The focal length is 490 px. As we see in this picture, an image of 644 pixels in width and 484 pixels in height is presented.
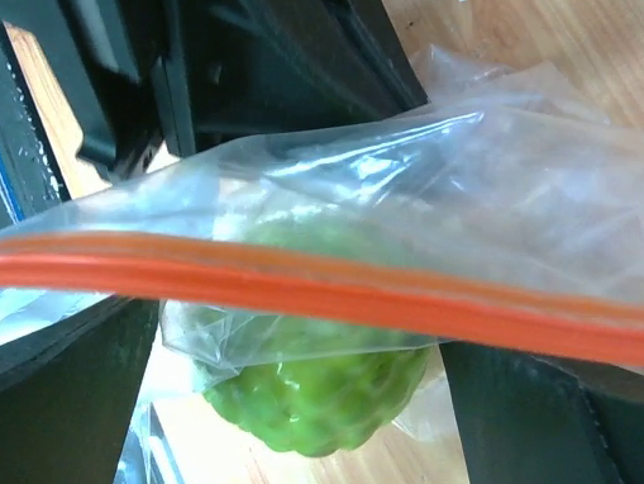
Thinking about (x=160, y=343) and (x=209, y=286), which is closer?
(x=209, y=286)

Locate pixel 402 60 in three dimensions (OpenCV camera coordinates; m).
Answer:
(0.022, -0.048, 0.130)

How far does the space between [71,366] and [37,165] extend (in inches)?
11.54

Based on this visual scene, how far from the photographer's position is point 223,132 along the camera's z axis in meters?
0.133

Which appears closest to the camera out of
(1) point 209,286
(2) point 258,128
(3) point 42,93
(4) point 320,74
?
(1) point 209,286

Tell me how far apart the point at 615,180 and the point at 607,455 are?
0.303 ft

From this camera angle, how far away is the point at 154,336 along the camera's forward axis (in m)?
0.148

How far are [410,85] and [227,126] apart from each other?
5.1 centimetres

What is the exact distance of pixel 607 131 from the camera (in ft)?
0.437

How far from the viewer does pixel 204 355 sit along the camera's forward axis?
0.438ft

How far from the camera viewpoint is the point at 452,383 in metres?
0.136

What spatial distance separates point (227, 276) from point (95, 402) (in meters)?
0.053

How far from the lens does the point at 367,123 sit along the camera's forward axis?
0.406ft

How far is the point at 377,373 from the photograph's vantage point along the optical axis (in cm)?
13.5

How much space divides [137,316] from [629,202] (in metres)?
0.136

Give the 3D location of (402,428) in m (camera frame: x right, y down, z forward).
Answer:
(0.031, 0.071, 0.190)

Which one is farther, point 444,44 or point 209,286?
point 444,44

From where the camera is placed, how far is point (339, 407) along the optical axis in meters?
0.134

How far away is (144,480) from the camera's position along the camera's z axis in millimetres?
311

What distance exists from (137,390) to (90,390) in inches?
1.11

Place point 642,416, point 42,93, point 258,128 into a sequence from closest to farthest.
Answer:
point 642,416 → point 258,128 → point 42,93

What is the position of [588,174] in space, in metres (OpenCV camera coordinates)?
(0.073, -0.019, 0.135)
